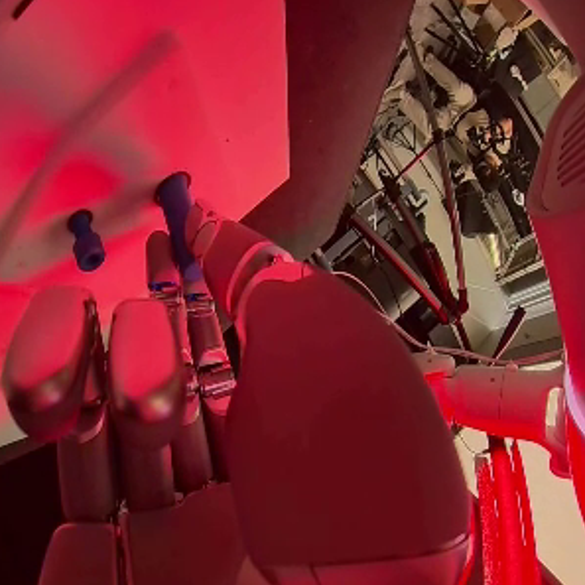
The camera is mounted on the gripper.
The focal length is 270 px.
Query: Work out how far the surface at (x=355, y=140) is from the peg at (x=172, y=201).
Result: 23.9cm
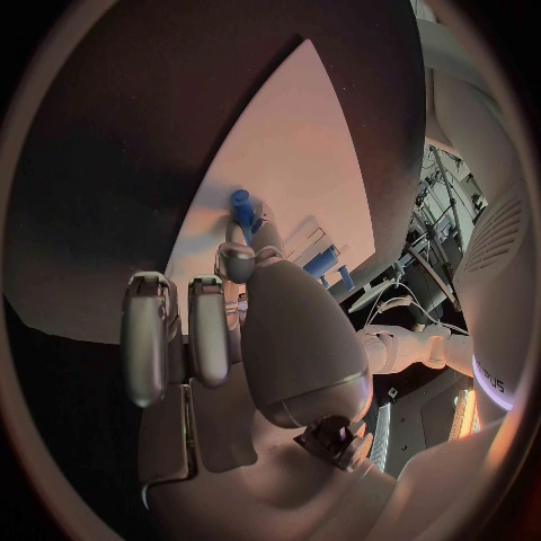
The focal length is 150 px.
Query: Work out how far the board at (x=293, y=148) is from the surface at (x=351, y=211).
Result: 12.0cm
